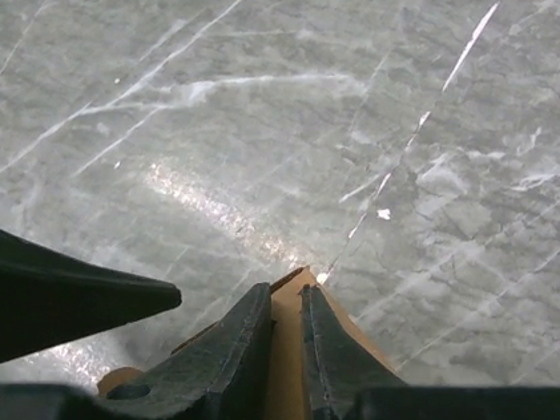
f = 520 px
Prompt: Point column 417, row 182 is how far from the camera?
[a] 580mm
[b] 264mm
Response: b

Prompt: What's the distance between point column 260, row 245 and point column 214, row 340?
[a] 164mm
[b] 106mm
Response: a

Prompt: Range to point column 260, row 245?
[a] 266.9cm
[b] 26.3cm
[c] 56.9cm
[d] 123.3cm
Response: b

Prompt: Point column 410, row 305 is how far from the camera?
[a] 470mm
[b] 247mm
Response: b

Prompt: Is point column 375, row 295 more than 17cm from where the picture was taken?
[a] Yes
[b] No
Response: a

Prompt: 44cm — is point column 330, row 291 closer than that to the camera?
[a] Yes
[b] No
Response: a

